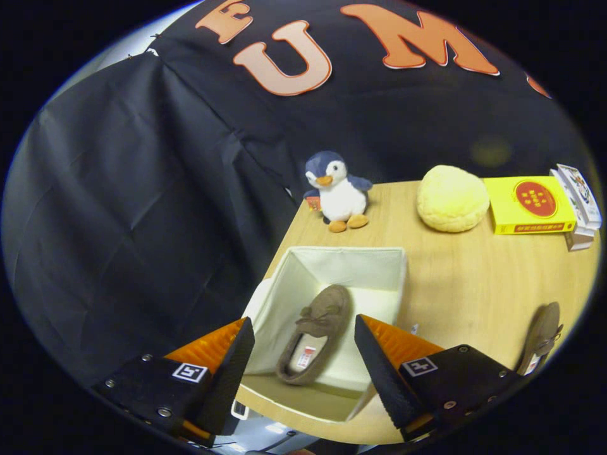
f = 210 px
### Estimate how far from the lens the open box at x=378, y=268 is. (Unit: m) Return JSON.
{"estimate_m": 0.289}

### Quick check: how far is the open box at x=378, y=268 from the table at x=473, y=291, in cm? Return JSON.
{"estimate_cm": 21.5}

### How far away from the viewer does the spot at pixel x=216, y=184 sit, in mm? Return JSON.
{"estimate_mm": 789}

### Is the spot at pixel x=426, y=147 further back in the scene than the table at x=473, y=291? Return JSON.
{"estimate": true}

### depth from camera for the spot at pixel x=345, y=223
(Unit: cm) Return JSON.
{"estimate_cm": 54.6}

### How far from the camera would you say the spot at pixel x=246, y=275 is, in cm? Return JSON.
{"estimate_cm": 87.8}

